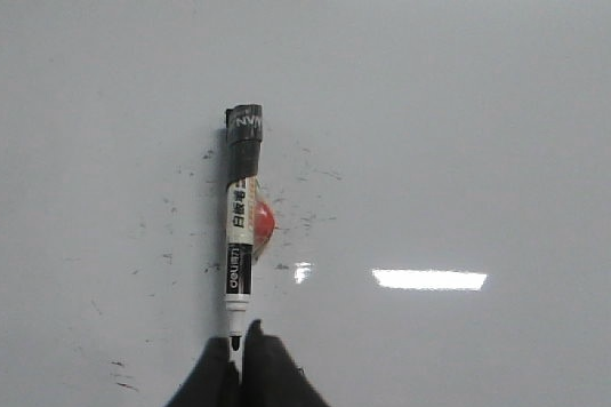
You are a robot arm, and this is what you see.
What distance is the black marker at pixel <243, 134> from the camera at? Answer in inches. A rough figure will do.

12 in.

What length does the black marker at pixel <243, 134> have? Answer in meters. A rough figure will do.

0.13 m.

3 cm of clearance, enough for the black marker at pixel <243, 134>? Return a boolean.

True

